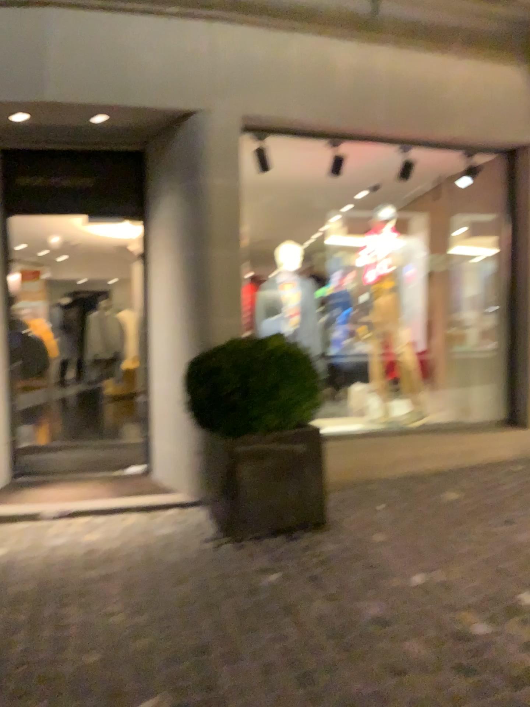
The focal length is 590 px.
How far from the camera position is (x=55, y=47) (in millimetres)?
3676

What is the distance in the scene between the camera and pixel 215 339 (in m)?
3.93

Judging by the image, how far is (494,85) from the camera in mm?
4477

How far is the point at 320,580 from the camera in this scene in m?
2.77

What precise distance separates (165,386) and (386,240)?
2.07m

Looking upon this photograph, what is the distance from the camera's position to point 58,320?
186 inches

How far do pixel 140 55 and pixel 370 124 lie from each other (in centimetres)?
163

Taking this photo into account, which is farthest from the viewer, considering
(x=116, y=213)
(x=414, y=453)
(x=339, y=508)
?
(x=116, y=213)

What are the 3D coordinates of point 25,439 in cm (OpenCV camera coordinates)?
(-187, 73, 462)

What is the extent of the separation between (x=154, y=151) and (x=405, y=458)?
301 cm

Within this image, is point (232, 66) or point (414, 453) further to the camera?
point (414, 453)

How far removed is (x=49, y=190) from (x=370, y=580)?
12.1ft

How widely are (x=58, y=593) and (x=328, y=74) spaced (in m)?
3.63

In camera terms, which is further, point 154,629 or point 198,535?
point 198,535

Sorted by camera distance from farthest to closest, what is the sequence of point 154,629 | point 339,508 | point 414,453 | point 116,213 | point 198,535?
point 116,213 → point 414,453 → point 339,508 → point 198,535 → point 154,629

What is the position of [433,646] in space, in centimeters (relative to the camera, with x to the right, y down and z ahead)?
(64, 113, 221)

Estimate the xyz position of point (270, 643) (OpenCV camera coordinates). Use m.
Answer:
(0.03, 1.14, 2.27)

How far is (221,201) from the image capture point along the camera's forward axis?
390cm

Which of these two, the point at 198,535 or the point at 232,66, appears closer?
the point at 198,535

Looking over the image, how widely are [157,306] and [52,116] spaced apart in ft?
4.98

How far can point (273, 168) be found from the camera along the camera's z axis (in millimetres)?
4953

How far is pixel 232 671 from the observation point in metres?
2.11

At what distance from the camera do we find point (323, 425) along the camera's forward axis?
4.62 m
